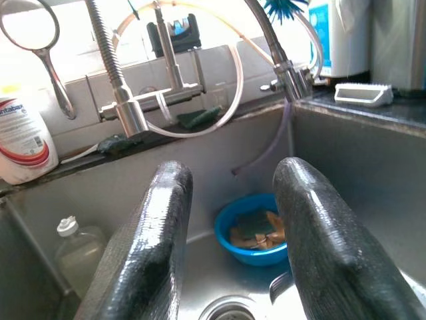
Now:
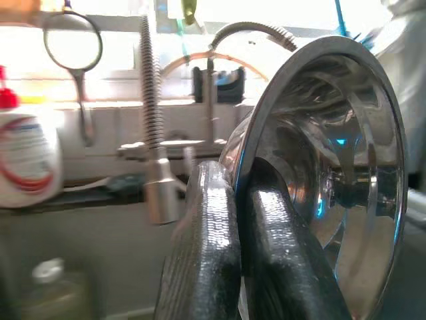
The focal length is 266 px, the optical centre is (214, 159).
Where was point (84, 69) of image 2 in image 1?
[47, 47]
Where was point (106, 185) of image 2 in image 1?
[97, 149]
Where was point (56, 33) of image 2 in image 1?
[10, 16]
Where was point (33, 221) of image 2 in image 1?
[42, 191]
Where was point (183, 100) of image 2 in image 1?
[147, 58]
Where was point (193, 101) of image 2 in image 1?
[155, 57]
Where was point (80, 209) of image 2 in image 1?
[80, 172]
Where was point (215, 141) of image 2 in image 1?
[182, 86]
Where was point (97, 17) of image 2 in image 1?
out of view
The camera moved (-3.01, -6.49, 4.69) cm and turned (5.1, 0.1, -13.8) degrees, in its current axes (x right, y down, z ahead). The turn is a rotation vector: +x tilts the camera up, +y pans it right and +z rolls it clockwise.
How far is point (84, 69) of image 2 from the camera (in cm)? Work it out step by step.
Match in image 1: (47, 47)
Lens distortion: small
Without the rotation = (47, 47) rotated by (-5.1, -0.1, 13.8) degrees = (80, 39)
Parallax in y = 39 - 69 = -30 px
Pixels from centre = 39 - 159 = -120 px
Depth = (focal length * move down - pixels from centre * move ahead) / parallax = (266 * (-6.49) - (-120) * 4.69) / (-30) = (-1726.34 - (-562.8)) / (-30) = -1163.54 / (-30) = 38.8 cm
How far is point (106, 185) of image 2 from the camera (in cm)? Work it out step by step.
Match in image 1: (97, 149)
Lens distortion: small
Without the rotation = (97, 149) rotated by (-5.1, -0.1, 13.8) degrees = (100, 145)
Parallax in y = 145 - 185 = -40 px
Pixels from centre = 145 - 159 = -14 px
Depth = (focal length * move down - pixels from centre * move ahead) / parallax = (266 * (-6.49) - (-14) * 4.69) / (-40) = (-1726.34 - (-65.66)) / (-40) = -1660.68 / (-40) = 41.5 cm
